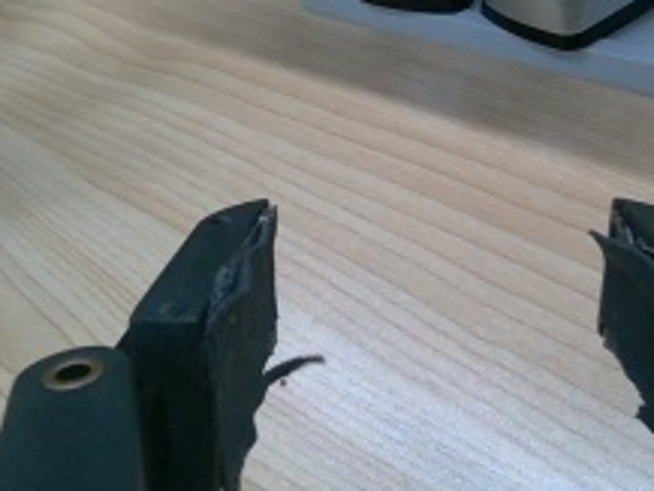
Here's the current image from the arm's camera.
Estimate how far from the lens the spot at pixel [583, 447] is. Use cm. 14.8 centimeters
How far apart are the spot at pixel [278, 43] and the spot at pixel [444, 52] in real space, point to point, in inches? 3.1 inches
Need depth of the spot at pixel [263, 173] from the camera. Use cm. 24.0 centimeters
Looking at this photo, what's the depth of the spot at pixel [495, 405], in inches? 6.3 inches
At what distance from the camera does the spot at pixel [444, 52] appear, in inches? 10.3 inches
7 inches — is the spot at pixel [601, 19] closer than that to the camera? nope
